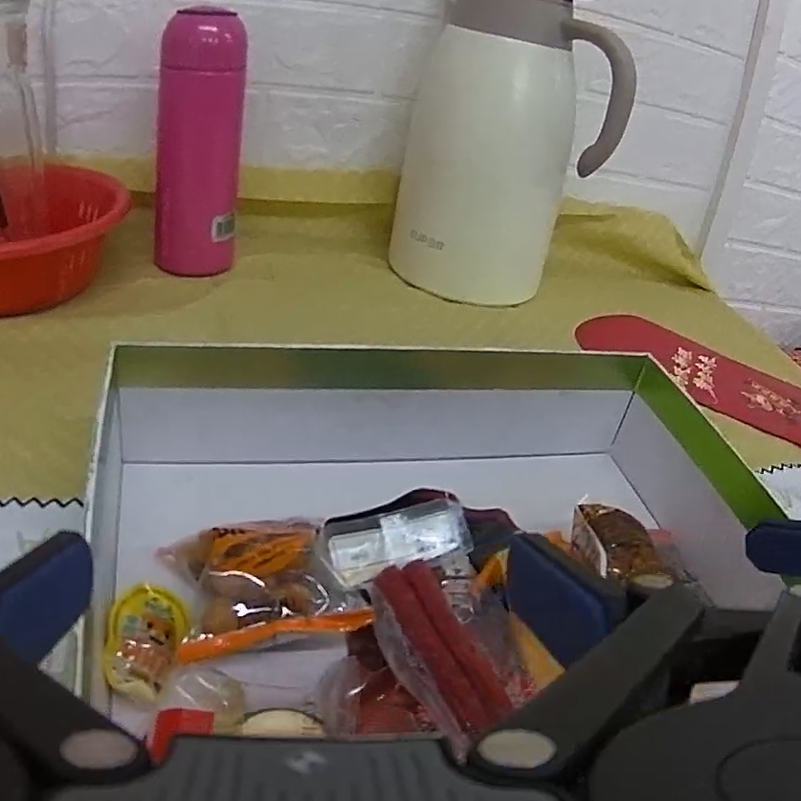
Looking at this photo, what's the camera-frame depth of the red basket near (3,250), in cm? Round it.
Somewhere near 40cm.
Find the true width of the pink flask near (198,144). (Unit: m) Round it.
0.06m
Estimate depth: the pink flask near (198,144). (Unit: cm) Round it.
Close to 49cm.
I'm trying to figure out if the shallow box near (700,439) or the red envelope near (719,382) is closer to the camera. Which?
That would be the shallow box.
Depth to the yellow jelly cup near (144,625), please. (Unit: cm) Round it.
It's about 23cm away.
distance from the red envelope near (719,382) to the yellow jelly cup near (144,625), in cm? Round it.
Best guess: 45cm.
